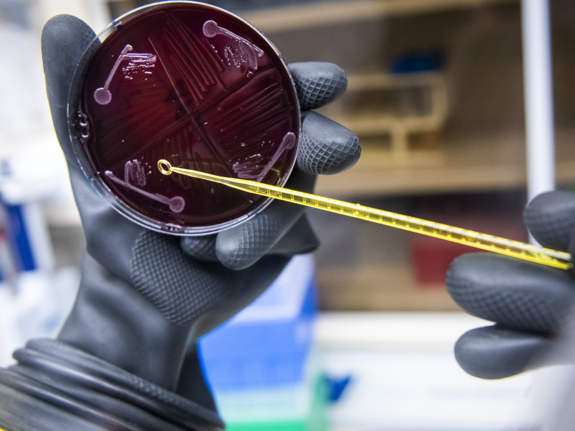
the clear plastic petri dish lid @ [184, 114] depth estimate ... 256 mm
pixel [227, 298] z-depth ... 292 mm
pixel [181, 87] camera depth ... 254 mm
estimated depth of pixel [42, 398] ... 250 mm
